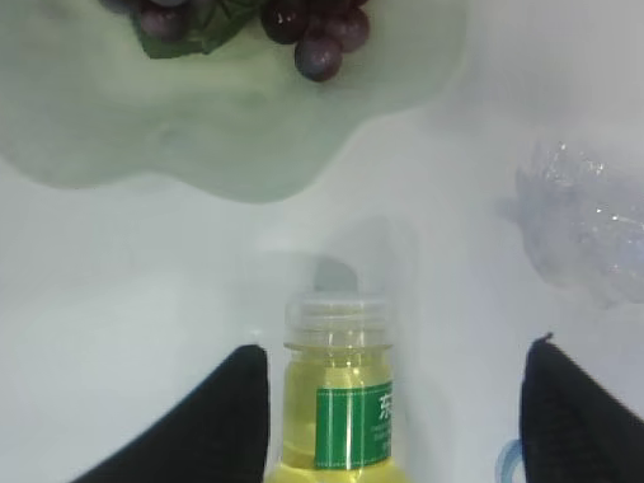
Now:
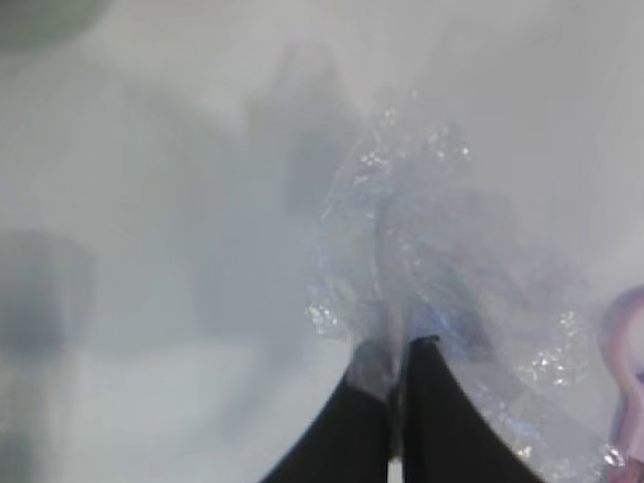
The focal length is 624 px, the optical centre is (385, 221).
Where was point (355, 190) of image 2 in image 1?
[576, 165]
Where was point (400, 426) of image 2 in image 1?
on the gripper
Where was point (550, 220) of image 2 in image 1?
out of view
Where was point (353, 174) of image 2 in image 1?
[573, 155]
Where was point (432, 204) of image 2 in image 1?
[627, 166]
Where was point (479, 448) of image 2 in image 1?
on the gripper
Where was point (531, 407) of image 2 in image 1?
out of view
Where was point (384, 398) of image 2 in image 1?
on the gripper
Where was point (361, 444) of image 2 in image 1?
on the gripper
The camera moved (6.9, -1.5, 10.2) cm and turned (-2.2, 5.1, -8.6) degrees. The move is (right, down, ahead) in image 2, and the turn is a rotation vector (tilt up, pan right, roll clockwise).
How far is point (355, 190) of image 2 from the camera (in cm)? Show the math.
Same point in image 1: (576, 165)
Lens distortion: small
Without the rotation = (576, 165) rotated by (2.2, -5.1, 8.6) degrees = (525, 167)
Shift in x = 525 - 355 = 170 px
Pixels from centre = 525 - 385 = 140 px
Depth = (focal length * move right - pixels from centre * move ahead) / shift = (624 * 6.9 - 140 * 10.2) / 170 = (4305.6 - 1428) / 170 = 2877.6 / 170 = 16.9 cm
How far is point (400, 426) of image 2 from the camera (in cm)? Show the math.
Same point in image 1: it moves with the camera, so can't triangulate
Depth ~ 11.0 cm
